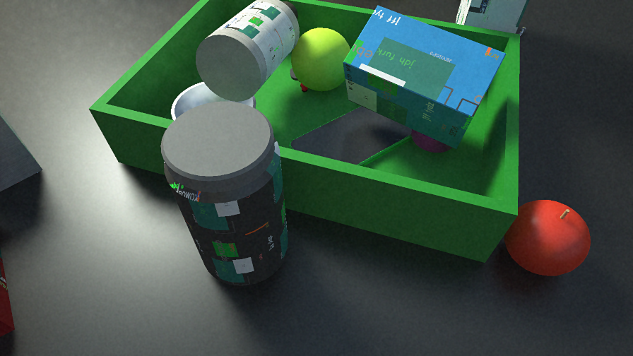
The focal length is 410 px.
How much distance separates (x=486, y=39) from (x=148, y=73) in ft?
1.24

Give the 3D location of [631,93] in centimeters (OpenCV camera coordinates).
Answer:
(39.7, -10.7, 51.3)

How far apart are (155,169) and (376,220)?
0.23m

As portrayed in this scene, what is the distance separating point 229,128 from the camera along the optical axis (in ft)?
0.86

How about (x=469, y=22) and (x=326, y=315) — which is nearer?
(x=326, y=315)

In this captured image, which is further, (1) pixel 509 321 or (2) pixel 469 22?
(2) pixel 469 22

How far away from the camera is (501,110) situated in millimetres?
400

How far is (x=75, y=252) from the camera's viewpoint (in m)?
0.37

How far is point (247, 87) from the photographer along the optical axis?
0.39 m

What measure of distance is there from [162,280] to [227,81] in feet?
0.63

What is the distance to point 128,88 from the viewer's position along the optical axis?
405 millimetres

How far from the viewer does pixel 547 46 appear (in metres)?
0.58

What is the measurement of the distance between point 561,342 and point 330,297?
0.603 feet

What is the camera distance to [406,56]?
1.197 ft

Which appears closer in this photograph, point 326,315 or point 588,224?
point 326,315

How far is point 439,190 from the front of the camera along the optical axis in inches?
12.53

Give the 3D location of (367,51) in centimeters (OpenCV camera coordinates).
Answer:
(4.7, -11.5, 37.2)
